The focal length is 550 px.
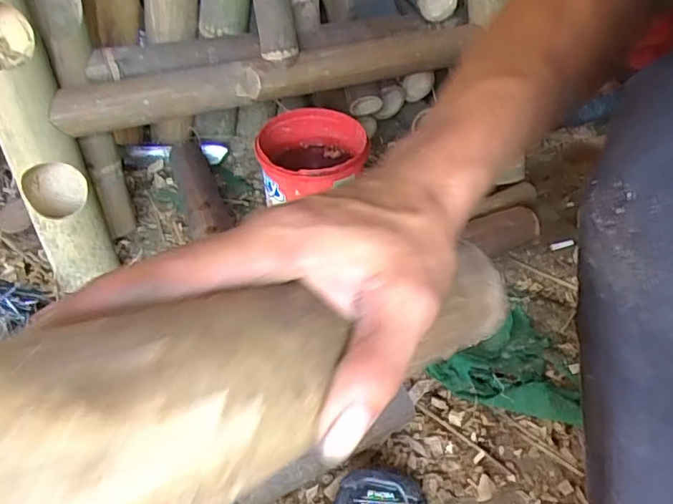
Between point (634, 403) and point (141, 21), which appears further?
point (141, 21)

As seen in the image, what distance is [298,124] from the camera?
0.748 meters

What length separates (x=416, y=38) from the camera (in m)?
0.744

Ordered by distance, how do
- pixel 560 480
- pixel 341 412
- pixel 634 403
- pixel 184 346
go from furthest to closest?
pixel 560 480
pixel 634 403
pixel 341 412
pixel 184 346

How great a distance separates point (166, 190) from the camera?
86.0 centimetres

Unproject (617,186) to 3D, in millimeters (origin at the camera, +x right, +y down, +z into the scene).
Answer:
(90, -21, 176)

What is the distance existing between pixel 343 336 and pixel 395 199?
60mm

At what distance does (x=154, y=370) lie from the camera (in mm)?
148

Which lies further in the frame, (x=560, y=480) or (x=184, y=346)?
(x=560, y=480)

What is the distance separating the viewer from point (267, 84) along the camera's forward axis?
26.83 inches

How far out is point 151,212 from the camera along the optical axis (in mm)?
813

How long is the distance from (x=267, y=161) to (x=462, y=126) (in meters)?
0.446

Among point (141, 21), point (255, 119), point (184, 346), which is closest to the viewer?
point (184, 346)

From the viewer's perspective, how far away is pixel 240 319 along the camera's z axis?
181 mm

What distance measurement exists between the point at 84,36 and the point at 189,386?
657 millimetres

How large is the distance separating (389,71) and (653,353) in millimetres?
631

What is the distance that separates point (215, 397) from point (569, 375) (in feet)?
1.790

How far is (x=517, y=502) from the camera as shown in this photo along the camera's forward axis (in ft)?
1.726

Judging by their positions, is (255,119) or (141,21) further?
(255,119)

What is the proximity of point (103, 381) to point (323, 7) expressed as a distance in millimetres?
833

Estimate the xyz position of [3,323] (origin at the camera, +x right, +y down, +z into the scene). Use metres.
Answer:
(-0.356, 0.077, 0.588)

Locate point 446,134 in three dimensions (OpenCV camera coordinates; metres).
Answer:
(0.049, -0.052, 0.244)

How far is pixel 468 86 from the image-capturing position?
258 mm
